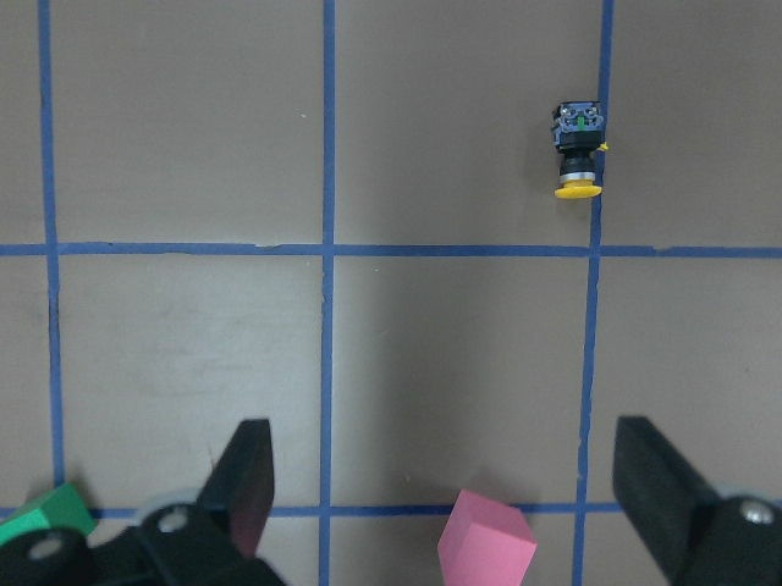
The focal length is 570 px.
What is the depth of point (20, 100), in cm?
48.0
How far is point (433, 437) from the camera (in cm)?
52.3
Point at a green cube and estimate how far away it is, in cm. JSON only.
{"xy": [61, 507], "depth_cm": 48.5}
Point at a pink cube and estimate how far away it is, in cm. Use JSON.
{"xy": [486, 543], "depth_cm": 46.9}
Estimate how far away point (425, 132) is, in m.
0.50
